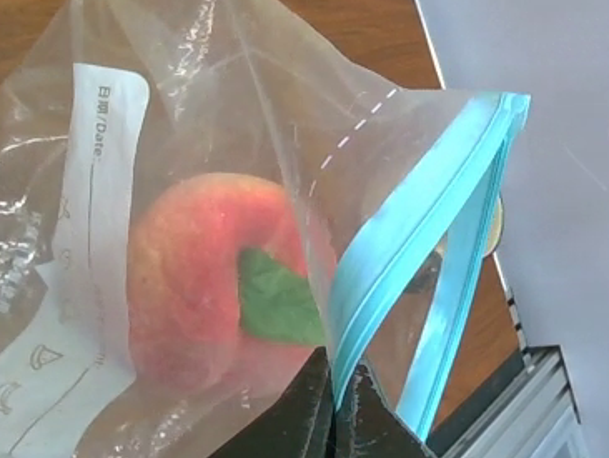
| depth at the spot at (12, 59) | 36.7 cm. |
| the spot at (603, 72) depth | 58.7 cm. |
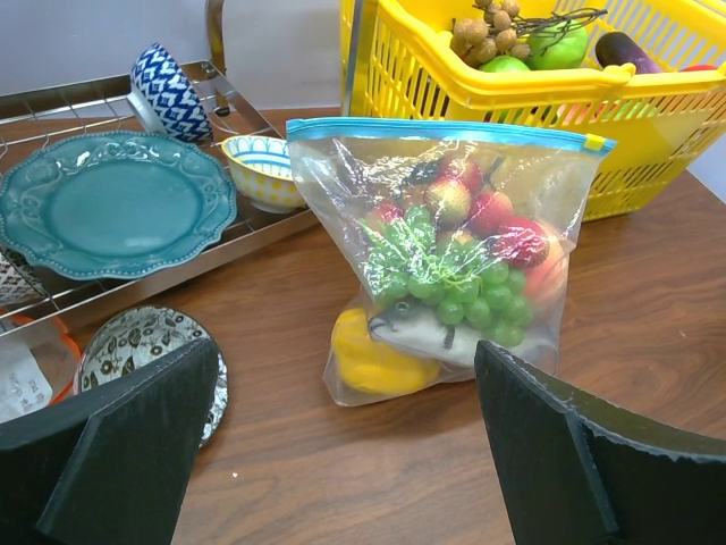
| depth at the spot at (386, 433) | 38.8 cm. |
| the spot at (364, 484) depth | 35.8 cm. |
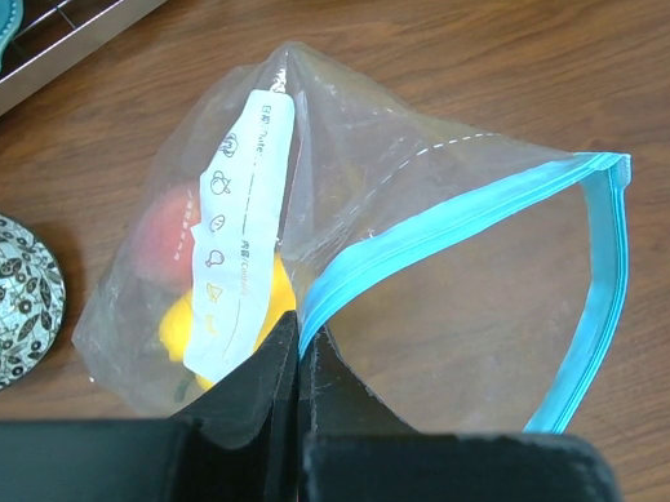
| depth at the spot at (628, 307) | 35.3 cm. |
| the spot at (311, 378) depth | 9.8 cm. |
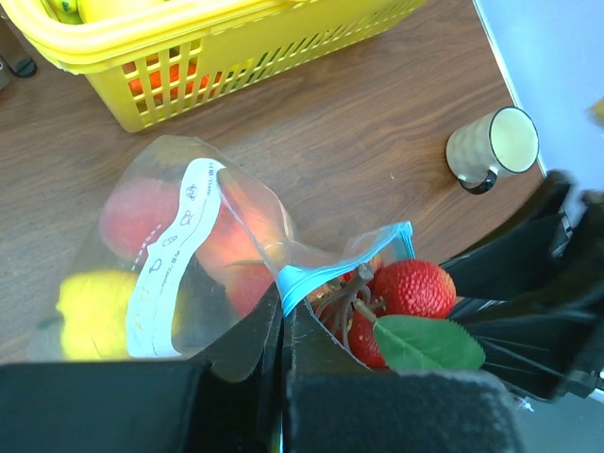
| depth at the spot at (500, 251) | 24.8 cm. |
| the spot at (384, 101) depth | 51.1 cm. |
